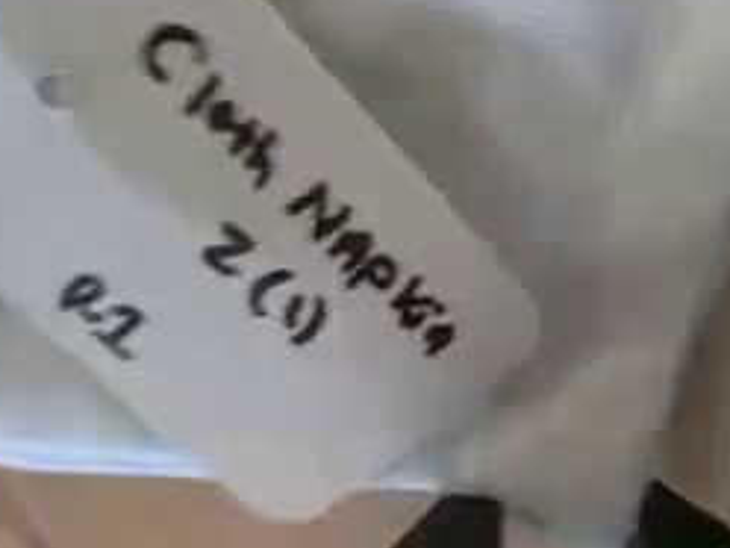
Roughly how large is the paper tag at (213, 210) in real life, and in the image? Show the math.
Physical size: about 5.8 cm
Edges: (0, 19), (458, 431)
Size in pixels = sqrt((458 - 0)^2 + (431 - 19)^2) = 616 px
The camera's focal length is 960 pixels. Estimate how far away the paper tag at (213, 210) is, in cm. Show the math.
Depth = focal length * physical size / size in pixels = 960 * 5.8 / 616 = 9.0 cm
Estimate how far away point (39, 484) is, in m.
0.107
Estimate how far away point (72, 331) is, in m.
0.093
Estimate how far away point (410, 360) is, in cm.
9.8
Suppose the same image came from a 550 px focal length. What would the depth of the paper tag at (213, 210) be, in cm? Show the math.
Depth = focal length * physical size / size in pixels = 550 * 5.8 / 616 = 5.2 cm
